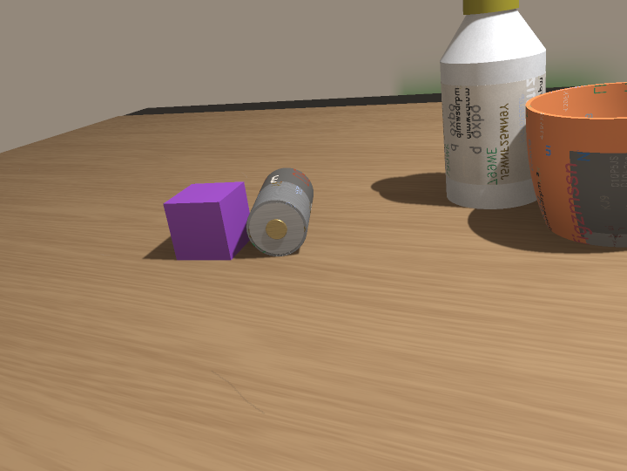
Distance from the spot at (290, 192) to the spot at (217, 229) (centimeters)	4.5cm
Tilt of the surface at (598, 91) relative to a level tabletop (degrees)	89 deg
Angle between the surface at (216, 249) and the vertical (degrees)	0 deg
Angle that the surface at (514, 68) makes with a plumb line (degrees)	0 deg
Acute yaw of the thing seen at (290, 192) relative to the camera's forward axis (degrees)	6 deg
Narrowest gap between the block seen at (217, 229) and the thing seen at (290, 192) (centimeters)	0.4cm
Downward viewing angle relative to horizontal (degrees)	22 deg
